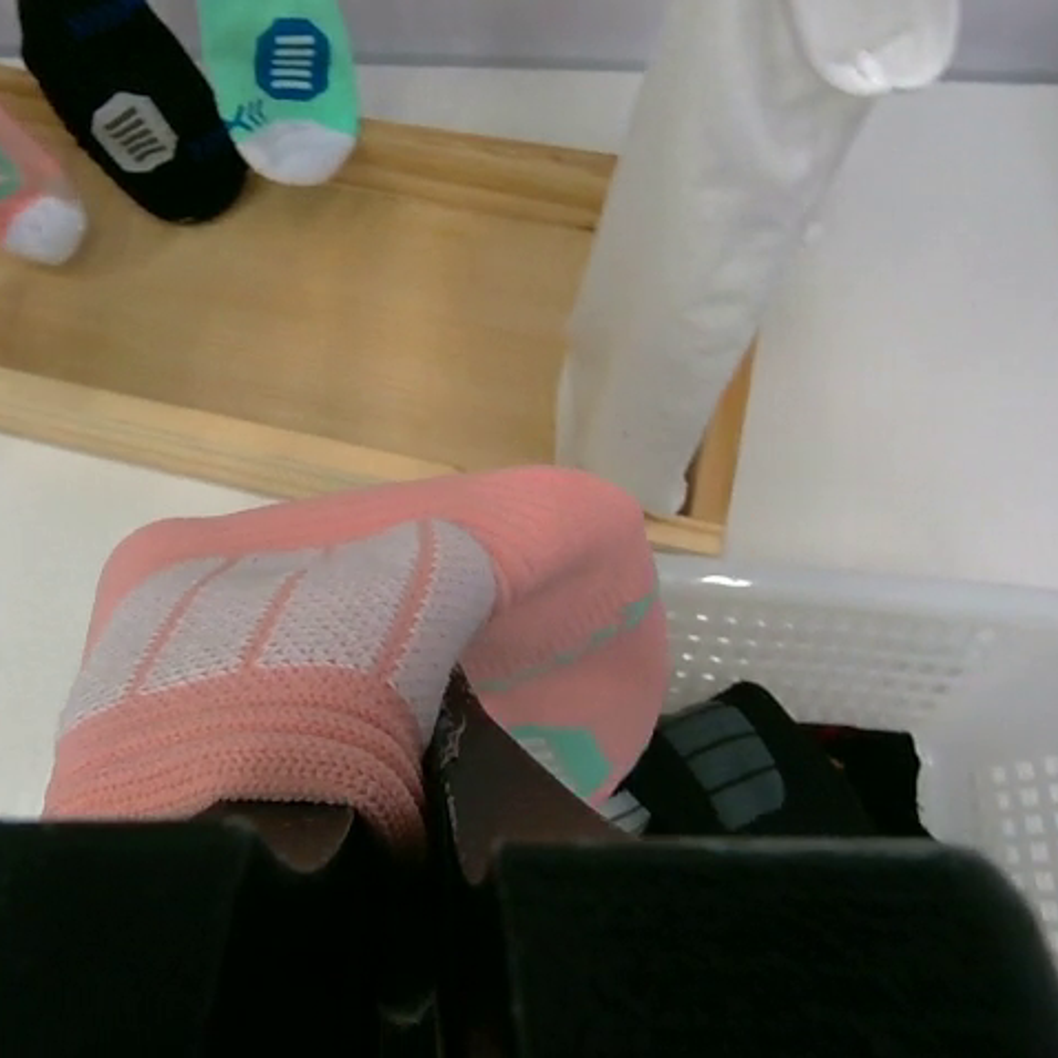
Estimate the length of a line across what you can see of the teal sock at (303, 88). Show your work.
Physical size ≈ 7.3 cm
Edge pixels: (218, 95), (355, 85)
Size in the image = √((355 − 218)² + (95 − 85)²) = 137 px
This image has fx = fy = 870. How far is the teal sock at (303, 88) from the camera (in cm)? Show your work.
Distance = focal length × physical size / size in the image = 870 × 7.3 / 137 = 46.4 cm
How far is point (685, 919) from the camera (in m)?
0.032
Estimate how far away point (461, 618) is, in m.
0.112
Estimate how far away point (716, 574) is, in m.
0.325
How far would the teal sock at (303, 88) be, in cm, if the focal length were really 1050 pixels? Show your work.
Distance = focal length × physical size / size in the image = 1050 × 7.3 / 137 = 55.9 cm
